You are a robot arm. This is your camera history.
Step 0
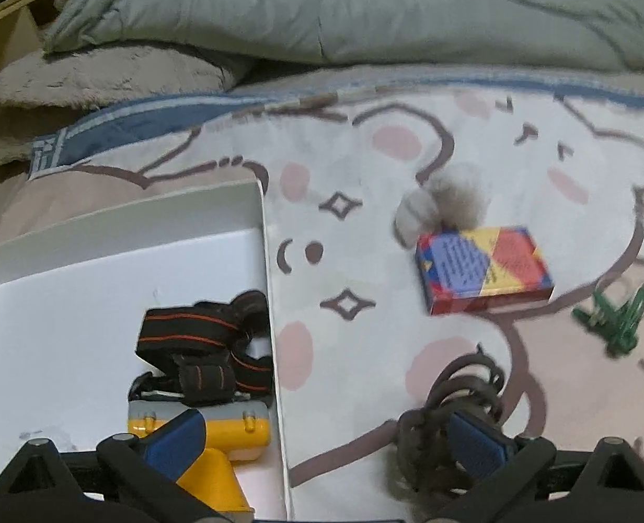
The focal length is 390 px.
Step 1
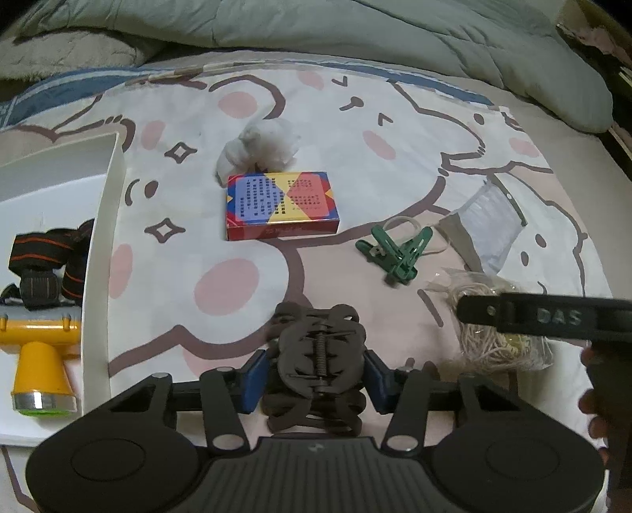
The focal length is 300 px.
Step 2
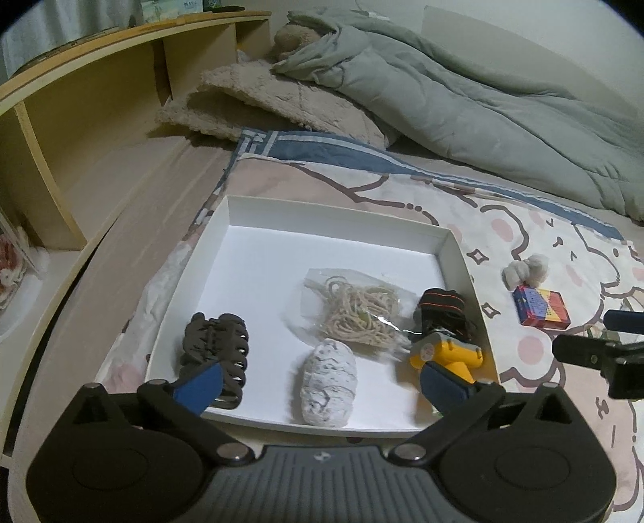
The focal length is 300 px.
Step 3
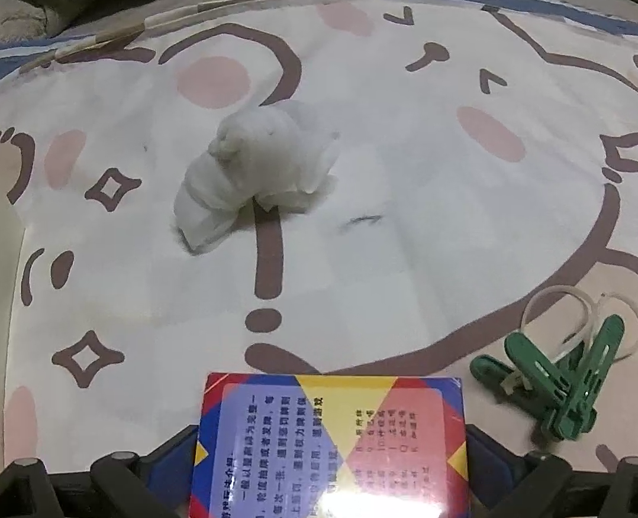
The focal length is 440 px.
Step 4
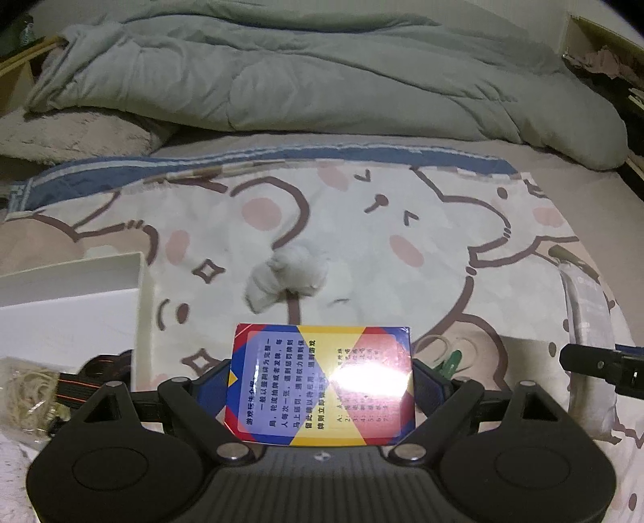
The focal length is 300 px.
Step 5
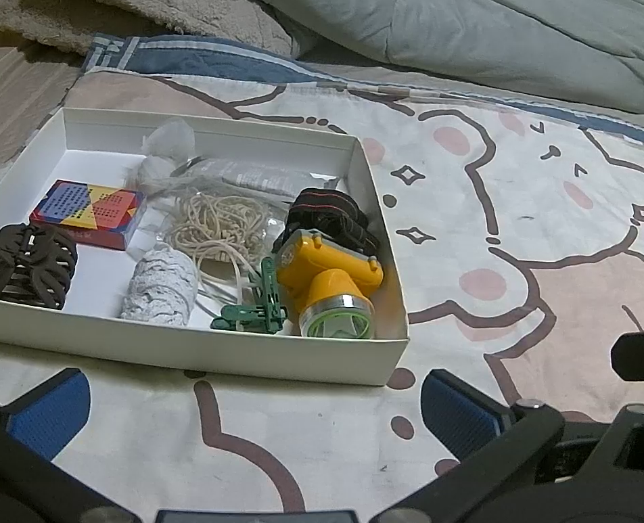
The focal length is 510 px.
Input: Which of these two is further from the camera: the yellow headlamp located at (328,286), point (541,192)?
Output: Point (541,192).
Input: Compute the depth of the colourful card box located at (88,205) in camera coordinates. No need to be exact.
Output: ~40 centimeters.
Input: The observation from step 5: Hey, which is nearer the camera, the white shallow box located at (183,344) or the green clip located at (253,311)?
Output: The white shallow box.
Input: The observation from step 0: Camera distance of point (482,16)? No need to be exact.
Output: ~50 centimeters.
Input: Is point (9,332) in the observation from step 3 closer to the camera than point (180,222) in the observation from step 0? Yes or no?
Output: Yes.
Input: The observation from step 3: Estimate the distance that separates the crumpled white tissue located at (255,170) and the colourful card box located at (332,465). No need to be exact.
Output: ~12 centimeters.
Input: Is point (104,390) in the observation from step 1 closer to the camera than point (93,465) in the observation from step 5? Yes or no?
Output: Yes.
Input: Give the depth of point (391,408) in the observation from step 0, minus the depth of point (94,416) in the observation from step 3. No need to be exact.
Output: 6 centimeters.
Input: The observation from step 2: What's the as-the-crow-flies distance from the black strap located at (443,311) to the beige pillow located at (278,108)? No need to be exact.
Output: ~47 centimeters.
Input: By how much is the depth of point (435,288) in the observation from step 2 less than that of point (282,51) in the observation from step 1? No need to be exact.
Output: 13 centimeters.
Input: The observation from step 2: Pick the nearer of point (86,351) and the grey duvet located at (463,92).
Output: Point (86,351).
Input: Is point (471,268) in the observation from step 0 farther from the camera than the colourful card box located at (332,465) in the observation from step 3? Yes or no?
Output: Yes.
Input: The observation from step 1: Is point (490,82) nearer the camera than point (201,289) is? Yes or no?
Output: No.
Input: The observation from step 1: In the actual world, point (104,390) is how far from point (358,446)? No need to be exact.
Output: ~18 centimeters.
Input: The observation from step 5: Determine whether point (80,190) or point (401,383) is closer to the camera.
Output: Point (401,383).
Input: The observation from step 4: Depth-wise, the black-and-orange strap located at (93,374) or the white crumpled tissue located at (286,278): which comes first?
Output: The black-and-orange strap.
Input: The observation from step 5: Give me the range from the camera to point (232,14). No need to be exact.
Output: ~67 centimeters.
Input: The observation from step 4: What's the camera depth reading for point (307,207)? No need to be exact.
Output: ~34 centimeters.
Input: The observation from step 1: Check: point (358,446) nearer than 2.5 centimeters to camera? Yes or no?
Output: No.
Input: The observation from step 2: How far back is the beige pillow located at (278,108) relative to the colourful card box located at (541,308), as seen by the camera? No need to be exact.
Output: ~14 centimeters.
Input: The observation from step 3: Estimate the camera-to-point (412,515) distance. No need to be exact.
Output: ~11 centimeters.
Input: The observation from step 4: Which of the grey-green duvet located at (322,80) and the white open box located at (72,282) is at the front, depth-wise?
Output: The white open box.
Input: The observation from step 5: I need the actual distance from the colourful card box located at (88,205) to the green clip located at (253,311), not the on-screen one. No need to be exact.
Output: ~18 centimeters.
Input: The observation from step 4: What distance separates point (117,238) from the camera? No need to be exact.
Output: ~31 centimeters.
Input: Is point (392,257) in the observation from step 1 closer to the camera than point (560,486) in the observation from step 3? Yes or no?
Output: No.
